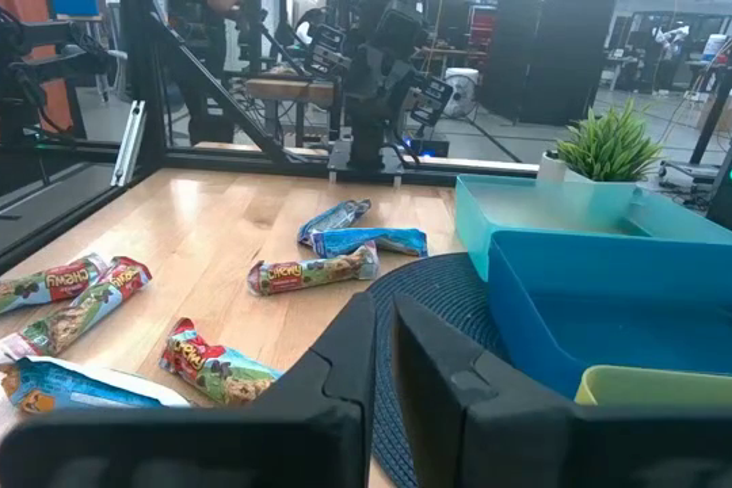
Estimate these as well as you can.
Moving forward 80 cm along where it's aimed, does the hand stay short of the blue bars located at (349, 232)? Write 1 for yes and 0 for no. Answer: 0
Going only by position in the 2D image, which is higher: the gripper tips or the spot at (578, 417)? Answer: In the 2D image, the gripper tips appear higher than the spot at (578, 417).
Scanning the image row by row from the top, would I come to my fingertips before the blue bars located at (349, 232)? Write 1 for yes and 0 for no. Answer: 0.
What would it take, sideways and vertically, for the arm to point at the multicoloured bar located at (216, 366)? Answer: You'd go 9.9 cm left and 12.6 cm down.
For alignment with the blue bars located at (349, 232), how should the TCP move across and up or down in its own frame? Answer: Go 1.0 cm left and 10.9 cm down.
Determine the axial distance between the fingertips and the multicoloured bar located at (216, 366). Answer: 14.9 cm in the pointing direction.
